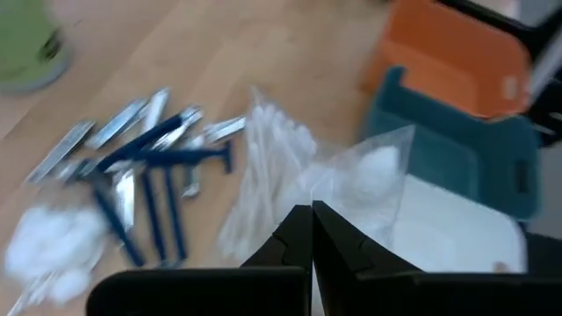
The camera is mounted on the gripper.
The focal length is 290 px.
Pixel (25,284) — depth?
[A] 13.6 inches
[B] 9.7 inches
B
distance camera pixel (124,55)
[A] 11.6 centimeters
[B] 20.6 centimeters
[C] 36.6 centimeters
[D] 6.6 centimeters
C
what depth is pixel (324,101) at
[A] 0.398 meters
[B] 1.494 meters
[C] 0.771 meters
A
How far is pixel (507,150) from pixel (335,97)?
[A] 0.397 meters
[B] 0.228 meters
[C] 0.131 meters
B
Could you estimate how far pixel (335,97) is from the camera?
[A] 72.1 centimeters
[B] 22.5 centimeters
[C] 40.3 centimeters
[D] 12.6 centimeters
C
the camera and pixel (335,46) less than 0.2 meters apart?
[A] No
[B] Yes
A
